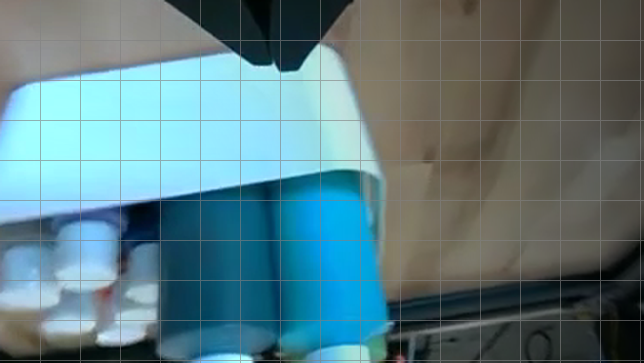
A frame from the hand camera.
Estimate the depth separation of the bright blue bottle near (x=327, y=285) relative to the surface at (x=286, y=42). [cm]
about 14.6 centimetres
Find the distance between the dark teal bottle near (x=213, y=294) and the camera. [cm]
about 22.4 centimetres
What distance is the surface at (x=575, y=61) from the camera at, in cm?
about 32.8 centimetres
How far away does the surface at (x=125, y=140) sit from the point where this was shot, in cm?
about 25.4 centimetres
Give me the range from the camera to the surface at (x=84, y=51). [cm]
about 26.2 centimetres
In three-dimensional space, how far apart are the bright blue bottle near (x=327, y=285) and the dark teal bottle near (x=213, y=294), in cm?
about 4.7 centimetres
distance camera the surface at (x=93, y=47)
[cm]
about 26.0 centimetres
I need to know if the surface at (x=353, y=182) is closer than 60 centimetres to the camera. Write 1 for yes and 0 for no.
1
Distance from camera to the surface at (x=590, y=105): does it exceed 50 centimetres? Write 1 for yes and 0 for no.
0
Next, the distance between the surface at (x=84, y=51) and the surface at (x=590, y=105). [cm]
about 31.5 centimetres
